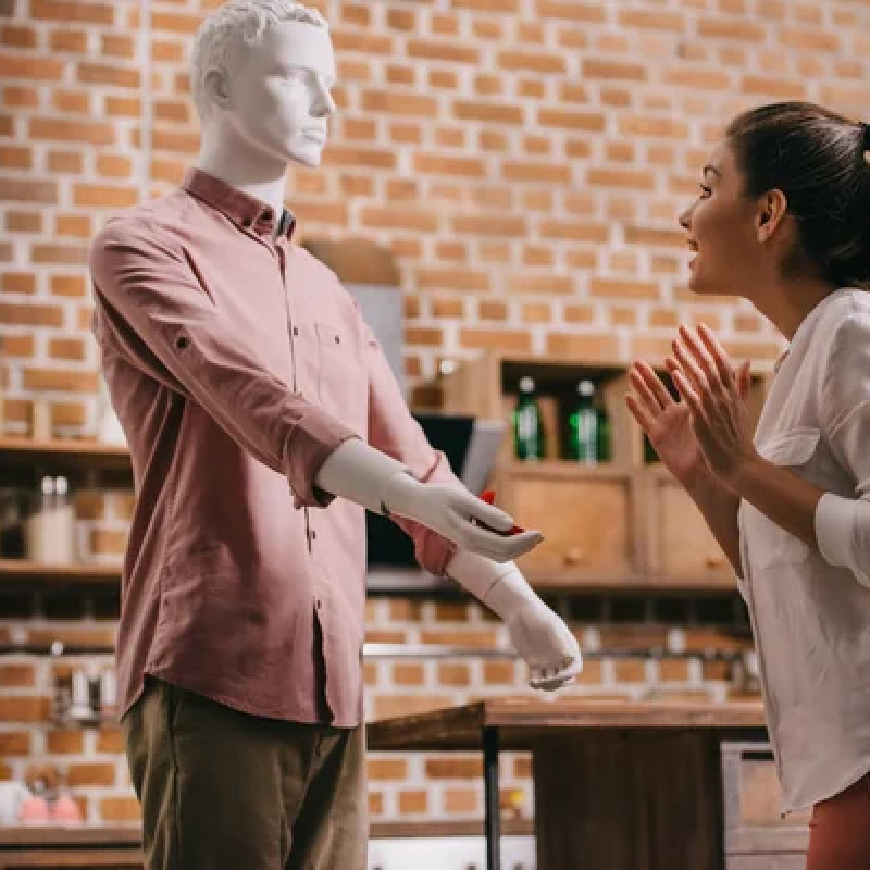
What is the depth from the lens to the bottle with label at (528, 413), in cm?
519.5
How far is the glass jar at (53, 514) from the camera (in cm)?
470.3
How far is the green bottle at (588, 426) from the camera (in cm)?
525.4
